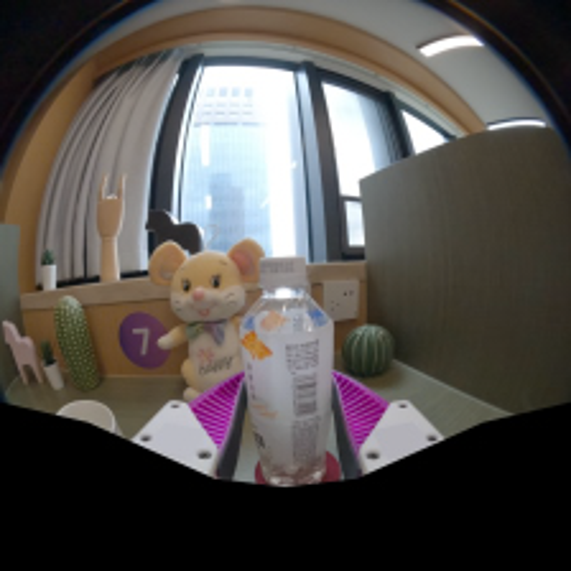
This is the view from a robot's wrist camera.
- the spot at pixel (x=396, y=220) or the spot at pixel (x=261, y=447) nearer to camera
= spot at pixel (x=261, y=447)
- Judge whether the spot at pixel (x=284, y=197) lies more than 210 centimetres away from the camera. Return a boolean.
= False
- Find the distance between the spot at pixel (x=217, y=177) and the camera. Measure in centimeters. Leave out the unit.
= 95.3
